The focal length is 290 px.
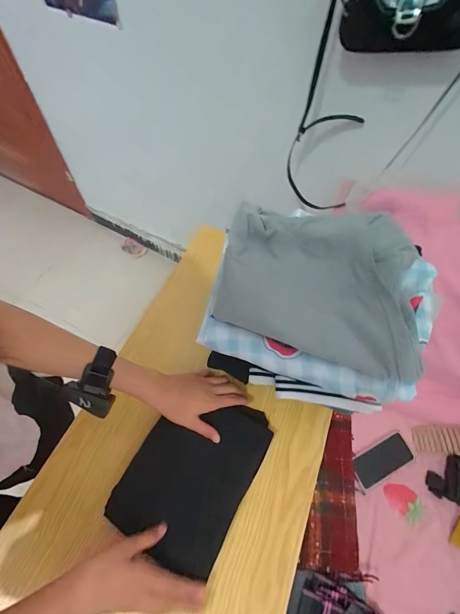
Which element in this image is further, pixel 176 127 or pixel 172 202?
pixel 172 202

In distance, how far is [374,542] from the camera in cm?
66.5

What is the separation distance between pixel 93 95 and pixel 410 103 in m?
1.104

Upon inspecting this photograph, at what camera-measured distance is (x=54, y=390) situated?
634 millimetres

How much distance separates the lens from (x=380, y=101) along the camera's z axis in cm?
61.2

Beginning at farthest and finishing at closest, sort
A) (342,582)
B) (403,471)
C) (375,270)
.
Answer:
(403,471) > (342,582) > (375,270)

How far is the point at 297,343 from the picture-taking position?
342 mm

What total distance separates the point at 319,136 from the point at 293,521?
0.814 meters

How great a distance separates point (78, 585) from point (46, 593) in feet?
0.099

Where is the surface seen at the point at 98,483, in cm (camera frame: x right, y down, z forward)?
(-19.9, 26.8, 43.5)

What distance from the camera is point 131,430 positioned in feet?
1.519

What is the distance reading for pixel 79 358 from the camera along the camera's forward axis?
37.0cm

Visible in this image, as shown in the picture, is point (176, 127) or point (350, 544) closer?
point (350, 544)

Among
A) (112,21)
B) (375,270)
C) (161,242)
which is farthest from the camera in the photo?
(161,242)

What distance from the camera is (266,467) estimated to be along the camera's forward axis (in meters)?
0.459

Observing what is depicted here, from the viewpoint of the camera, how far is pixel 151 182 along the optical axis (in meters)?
1.221

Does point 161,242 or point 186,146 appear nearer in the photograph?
point 186,146

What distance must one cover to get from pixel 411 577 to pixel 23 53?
78.00 inches

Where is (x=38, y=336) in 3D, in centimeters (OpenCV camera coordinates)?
(-23.7, 3.7, 35.5)

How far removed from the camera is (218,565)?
39.8 centimetres

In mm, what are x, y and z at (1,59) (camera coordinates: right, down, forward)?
(-914, -986, 1145)

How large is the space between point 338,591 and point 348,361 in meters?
0.586

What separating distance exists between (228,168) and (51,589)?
1.003 meters
